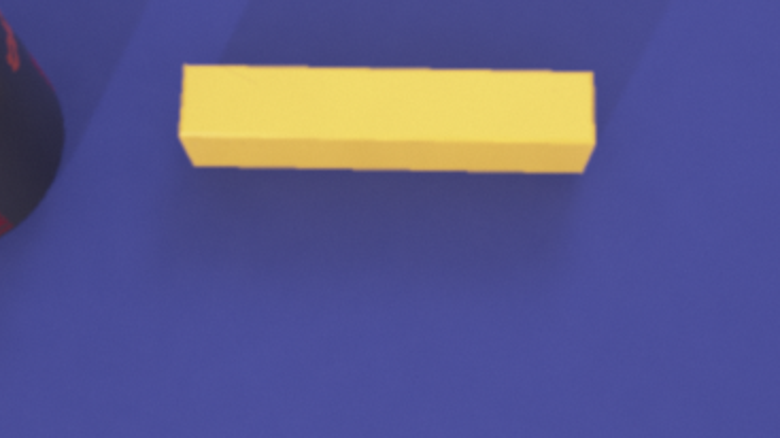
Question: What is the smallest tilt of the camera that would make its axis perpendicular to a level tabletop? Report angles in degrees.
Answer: about 14°

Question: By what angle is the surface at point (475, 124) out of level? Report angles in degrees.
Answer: about 0°

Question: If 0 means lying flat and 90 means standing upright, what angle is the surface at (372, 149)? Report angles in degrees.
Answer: about 89°

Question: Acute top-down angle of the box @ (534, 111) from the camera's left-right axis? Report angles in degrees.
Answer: about 1°

